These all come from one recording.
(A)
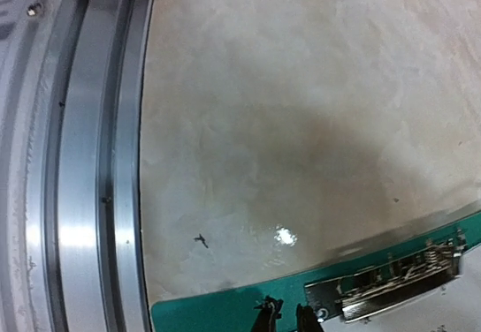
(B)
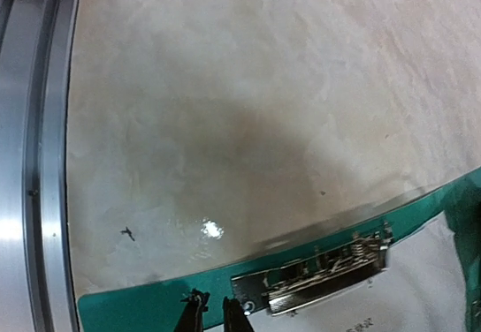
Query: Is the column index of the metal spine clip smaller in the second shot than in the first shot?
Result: Yes
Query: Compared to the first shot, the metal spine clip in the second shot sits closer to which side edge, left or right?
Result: Left
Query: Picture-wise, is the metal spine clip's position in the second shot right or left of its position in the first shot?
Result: Left
